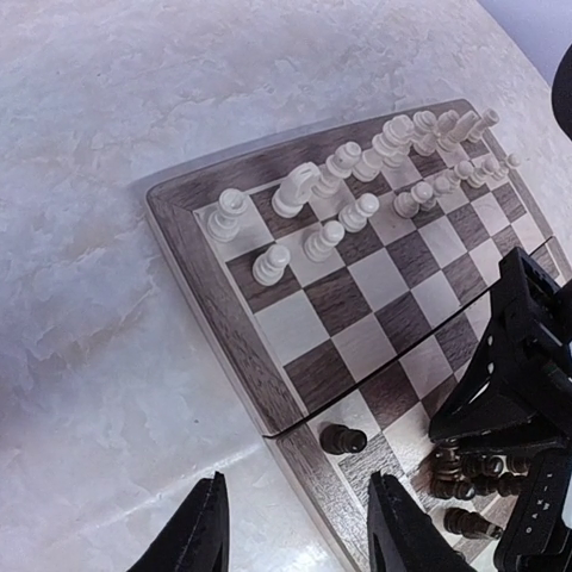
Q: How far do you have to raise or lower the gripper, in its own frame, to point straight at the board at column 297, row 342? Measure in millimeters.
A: The up/down offset of the board at column 297, row 342 from the tool axis, in gripper coordinates, is 32 mm down.
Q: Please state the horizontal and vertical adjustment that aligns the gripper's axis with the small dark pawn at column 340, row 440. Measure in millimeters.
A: Move 22 mm to the right and 64 mm down.
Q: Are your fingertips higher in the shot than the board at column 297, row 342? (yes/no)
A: No.
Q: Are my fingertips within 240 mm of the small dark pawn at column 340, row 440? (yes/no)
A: Yes.
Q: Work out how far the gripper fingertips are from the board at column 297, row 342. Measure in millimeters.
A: That's about 121 mm.
